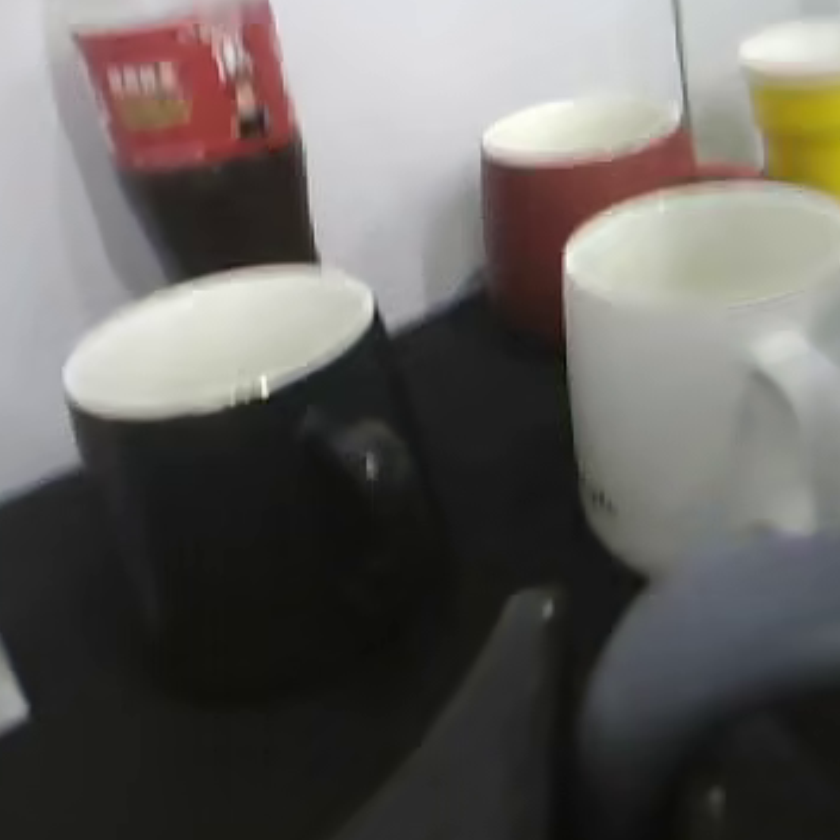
Using only one horizontal arrow key, which one, left or right, walks a crosshair from the white mug at pixel (729,381) onto the red mug at pixel (574,191)?
Answer:
Left.
Interpolating halfway from the black mug at pixel (253,453) toward the red mug at pixel (574,191), is the new point to the right or left of where you started?
Answer:
Right.
If pixel size alone were used to judge real size, would that method underestimate or overestimate the black mug at pixel (253,453) relative to the red mug at pixel (574,191)?
Answer:
Overestimate.
If the black mug at pixel (253,453) started tipping sideways toward the white mug at pixel (729,381), which side of the black mug at pixel (253,453), left or right as the camera sees it, would need a brace?
Answer:
Right.
